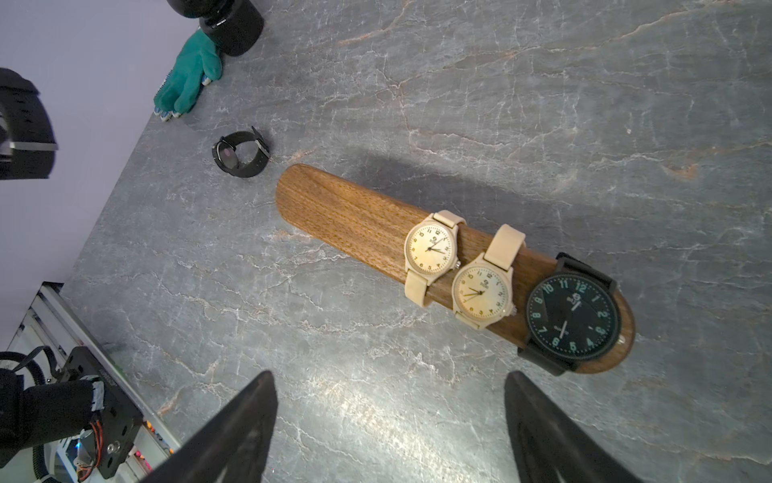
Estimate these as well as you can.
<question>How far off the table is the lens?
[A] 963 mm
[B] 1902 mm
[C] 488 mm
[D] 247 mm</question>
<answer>[D]</answer>
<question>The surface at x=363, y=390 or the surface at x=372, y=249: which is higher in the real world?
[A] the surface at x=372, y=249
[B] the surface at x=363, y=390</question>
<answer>[A]</answer>
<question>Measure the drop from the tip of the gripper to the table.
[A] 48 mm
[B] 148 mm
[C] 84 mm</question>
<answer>[B]</answer>
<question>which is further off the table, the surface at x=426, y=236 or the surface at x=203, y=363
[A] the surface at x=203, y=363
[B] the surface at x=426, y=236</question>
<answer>[B]</answer>
